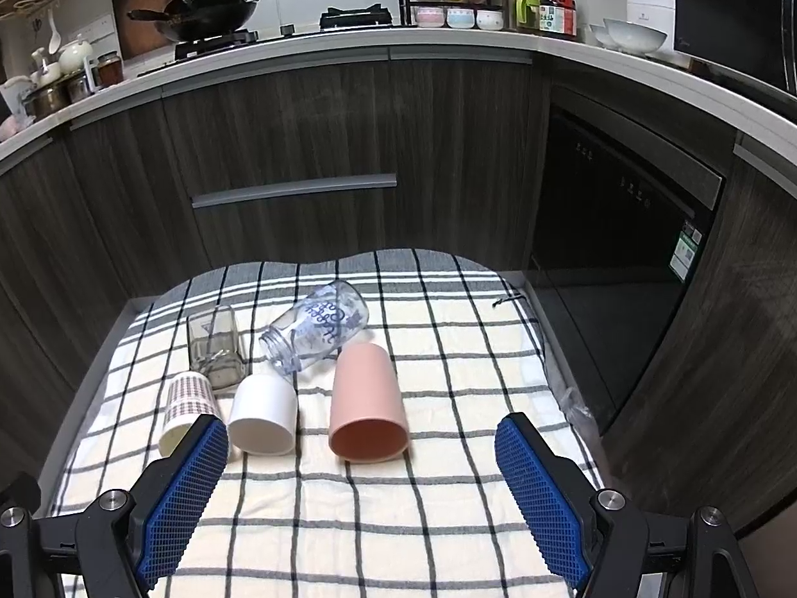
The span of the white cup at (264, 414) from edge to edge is 6 cm.
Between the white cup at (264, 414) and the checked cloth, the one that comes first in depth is the checked cloth.
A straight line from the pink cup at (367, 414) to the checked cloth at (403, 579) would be 15 cm long.
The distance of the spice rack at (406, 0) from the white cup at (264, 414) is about 134 cm.
